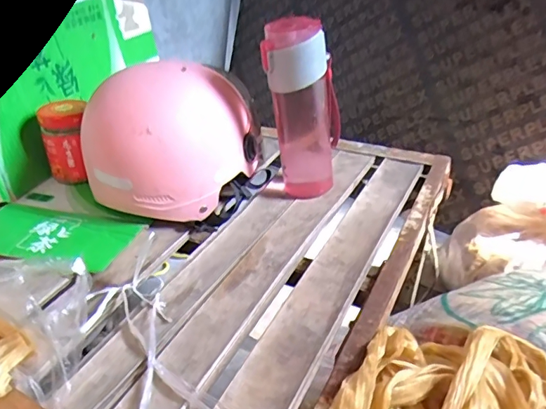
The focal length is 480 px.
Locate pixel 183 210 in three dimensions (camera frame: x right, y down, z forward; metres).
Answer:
(-0.111, 0.008, 0.599)

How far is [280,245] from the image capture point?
56.2 cm

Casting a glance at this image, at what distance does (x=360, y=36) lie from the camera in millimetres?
1396

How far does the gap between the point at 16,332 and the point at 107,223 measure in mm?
191

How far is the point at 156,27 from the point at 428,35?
0.773 metres

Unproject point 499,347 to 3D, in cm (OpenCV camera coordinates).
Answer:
(23.8, 15.1, 50.8)

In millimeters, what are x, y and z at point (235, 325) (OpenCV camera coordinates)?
(-35, 115, 458)

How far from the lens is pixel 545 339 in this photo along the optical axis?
572 mm

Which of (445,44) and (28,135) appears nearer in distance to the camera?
(28,135)

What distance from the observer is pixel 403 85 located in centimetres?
130.5

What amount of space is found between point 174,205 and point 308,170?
0.612ft

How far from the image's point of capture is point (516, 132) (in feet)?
3.829

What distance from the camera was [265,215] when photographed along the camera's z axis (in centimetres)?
62.3

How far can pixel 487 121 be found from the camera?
1.200m

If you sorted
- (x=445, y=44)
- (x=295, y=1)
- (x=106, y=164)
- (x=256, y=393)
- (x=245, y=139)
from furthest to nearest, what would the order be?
(x=295, y=1), (x=445, y=44), (x=245, y=139), (x=106, y=164), (x=256, y=393)

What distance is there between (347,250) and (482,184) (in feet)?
2.711

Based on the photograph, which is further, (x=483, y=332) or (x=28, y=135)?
(x=28, y=135)

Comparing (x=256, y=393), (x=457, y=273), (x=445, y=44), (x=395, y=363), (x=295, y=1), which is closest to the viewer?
(x=256, y=393)

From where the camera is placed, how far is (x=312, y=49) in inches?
22.10

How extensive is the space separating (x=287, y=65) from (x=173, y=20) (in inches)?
40.45

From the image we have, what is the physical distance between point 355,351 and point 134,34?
0.726 metres

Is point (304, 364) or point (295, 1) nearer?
point (304, 364)

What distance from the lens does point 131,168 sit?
0.561 meters
